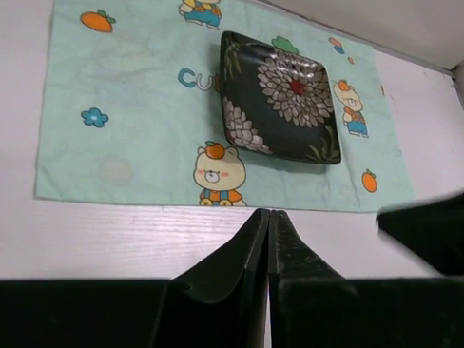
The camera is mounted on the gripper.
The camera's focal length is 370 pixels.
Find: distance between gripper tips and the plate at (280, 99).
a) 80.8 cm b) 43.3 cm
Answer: b
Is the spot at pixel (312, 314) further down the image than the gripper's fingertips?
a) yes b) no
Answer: a
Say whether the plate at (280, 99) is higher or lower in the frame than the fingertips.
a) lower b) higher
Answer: b
